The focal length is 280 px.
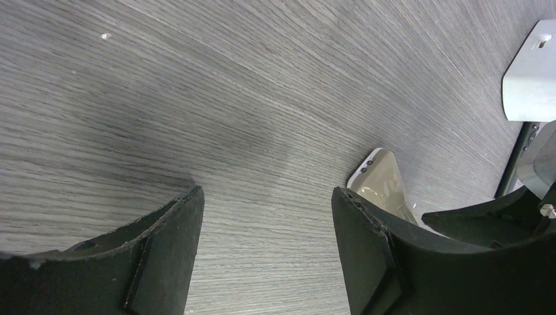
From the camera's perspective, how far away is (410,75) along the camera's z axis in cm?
23.6

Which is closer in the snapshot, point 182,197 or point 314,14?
point 182,197

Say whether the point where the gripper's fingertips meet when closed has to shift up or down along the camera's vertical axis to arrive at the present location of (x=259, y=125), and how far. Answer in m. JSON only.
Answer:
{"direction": "up", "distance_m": 0.037}

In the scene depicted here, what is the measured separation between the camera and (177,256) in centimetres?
10.4

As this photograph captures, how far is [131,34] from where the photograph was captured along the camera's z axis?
0.116m

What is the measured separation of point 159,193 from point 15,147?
58mm

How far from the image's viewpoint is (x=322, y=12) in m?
0.167

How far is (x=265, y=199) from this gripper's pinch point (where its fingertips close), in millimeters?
36

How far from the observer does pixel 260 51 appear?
0.497 feet

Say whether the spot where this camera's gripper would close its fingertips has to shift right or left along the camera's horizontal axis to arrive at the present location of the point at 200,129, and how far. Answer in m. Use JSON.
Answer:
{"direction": "left", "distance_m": 0.036}

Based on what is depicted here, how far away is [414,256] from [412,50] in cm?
20.9

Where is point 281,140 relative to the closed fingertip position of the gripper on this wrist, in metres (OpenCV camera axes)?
(0.005, -0.029, 0.028)

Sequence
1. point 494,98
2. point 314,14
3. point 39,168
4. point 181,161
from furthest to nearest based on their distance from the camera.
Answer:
point 494,98 → point 314,14 → point 181,161 → point 39,168

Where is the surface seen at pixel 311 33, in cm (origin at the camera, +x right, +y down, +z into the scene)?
(2.0, -7.4, 16.7)

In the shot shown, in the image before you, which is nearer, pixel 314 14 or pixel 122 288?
pixel 122 288

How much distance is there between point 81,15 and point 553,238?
0.146 m

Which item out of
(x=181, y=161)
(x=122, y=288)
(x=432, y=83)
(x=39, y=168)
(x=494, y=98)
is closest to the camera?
(x=122, y=288)

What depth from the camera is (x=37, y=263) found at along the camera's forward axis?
0.136 ft

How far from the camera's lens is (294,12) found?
0.156 meters

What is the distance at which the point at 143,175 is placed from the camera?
0.444 ft

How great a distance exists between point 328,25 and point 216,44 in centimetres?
7.5

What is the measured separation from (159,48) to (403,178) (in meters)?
0.245

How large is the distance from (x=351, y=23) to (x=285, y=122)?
7.8 cm

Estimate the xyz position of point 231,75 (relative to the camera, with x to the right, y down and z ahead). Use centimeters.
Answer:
(-2.4, -4.3, 14.6)

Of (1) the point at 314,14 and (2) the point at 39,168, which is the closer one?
(2) the point at 39,168

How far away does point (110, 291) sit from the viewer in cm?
6.0

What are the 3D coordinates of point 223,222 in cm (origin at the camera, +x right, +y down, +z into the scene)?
(-3.3, 3.9, 17.0)
